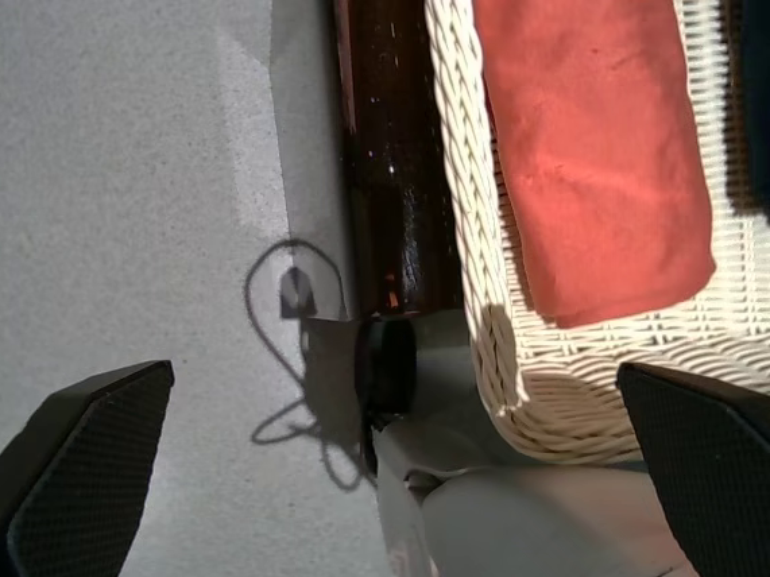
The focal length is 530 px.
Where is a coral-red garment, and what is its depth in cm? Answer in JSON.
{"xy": [596, 148], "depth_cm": 23.8}
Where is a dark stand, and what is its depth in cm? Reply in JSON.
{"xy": [385, 162], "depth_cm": 25.7}
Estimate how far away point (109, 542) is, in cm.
8.6
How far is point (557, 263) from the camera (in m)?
0.250
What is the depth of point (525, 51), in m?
0.234
